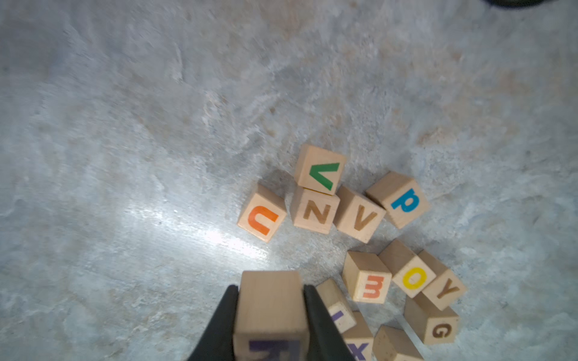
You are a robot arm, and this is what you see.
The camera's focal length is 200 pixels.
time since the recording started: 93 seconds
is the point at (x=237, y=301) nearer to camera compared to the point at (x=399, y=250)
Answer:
Yep.
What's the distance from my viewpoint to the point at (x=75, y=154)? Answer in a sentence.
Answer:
The range from the camera to the point at (x=75, y=154) is 6.7 inches.
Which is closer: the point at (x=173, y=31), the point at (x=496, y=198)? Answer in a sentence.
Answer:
In this photo, of the point at (x=173, y=31) and the point at (x=496, y=198), the one closer to the camera is the point at (x=173, y=31).
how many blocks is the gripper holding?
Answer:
the gripper is holding one block.
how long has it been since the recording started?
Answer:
it's been 93 seconds since the recording started.
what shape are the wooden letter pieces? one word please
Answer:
cube
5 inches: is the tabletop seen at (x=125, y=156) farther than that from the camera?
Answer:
Yep.
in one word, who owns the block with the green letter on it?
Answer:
unknown
